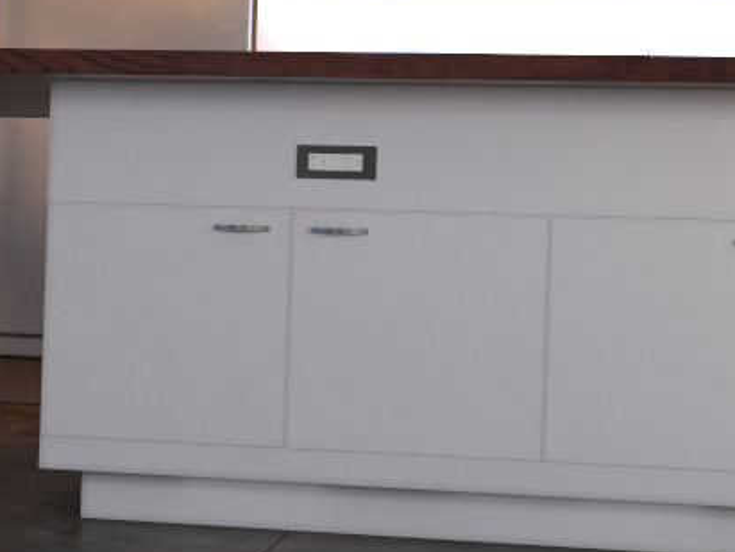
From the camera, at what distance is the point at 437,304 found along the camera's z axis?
10.3ft

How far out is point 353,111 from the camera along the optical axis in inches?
125

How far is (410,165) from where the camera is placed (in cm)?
315

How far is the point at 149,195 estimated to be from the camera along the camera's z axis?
10.6 ft

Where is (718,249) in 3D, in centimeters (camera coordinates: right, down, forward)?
(68, -5, 305)

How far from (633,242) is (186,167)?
0.91m

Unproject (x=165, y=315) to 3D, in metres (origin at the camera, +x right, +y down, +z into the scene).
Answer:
(-0.41, 0.08, 3.23)

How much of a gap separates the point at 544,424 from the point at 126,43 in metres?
2.75

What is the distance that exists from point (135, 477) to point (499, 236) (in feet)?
3.00

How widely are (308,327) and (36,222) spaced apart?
2.47 metres

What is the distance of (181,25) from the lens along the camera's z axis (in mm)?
5331

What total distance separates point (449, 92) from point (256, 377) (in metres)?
0.69

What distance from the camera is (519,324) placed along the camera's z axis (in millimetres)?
3117

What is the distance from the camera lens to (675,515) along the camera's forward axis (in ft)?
10.3

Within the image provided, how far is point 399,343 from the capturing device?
3156 mm

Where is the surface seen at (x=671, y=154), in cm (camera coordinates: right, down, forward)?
(59, -24, 307)

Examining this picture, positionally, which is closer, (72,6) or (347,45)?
(72,6)

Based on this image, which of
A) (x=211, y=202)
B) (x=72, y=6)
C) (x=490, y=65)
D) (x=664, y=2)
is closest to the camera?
(x=490, y=65)

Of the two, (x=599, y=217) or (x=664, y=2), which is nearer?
(x=599, y=217)

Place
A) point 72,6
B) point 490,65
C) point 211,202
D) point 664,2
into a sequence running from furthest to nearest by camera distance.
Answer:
point 664,2, point 72,6, point 211,202, point 490,65

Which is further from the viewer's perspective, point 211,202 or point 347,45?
point 347,45

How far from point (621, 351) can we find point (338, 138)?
70cm

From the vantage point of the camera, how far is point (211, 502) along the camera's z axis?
129 inches
